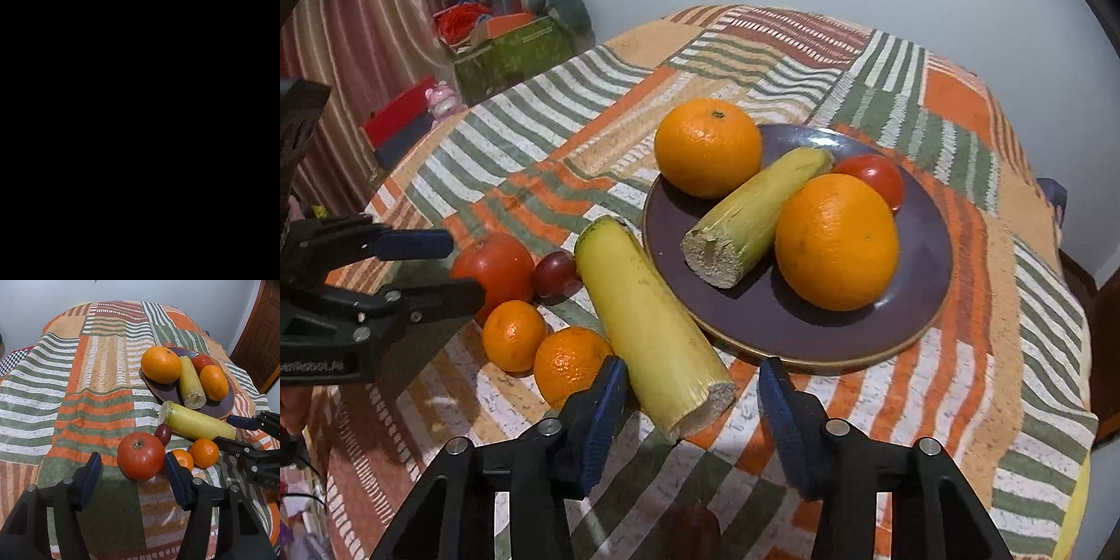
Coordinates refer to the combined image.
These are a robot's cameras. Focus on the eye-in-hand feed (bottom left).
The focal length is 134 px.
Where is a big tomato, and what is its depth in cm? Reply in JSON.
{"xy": [140, 455], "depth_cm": 11.4}
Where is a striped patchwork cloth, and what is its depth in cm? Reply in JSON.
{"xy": [89, 402], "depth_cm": 18.3}
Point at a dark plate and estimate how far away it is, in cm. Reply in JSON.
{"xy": [168, 390], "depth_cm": 21.0}
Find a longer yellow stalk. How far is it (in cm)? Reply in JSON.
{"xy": [196, 424], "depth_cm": 14.9}
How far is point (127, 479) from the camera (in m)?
0.131
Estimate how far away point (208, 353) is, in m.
0.350
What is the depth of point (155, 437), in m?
0.129
